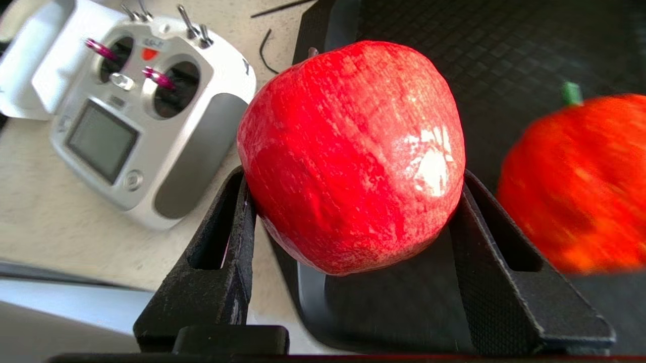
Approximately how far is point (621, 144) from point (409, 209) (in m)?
0.09

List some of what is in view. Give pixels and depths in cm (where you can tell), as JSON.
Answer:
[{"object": "black mat", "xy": [504, 46]}, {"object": "white radio controller", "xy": [137, 110], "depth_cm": 27.2}]

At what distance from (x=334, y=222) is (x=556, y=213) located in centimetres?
10.3

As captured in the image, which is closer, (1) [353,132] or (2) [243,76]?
(1) [353,132]

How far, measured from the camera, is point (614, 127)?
12.5 centimetres

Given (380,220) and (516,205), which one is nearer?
(380,220)

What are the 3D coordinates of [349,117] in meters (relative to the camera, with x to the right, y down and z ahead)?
(0.006, -0.017, 0.085)

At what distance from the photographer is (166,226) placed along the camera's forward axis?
27.2 centimetres

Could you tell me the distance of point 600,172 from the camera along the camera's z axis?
0.412ft

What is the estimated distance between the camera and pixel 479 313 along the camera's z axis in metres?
0.09

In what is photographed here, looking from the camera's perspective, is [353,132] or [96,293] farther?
[96,293]

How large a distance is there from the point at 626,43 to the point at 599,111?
0.11 meters

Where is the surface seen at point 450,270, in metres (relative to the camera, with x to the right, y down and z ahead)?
(0.073, 0.052, 0.190)

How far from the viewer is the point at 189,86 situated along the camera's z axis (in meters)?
0.27

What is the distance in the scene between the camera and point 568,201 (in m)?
0.13

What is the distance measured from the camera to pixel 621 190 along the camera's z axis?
12.1cm

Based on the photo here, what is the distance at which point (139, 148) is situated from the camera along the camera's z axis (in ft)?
0.86

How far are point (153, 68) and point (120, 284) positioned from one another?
0.19 m
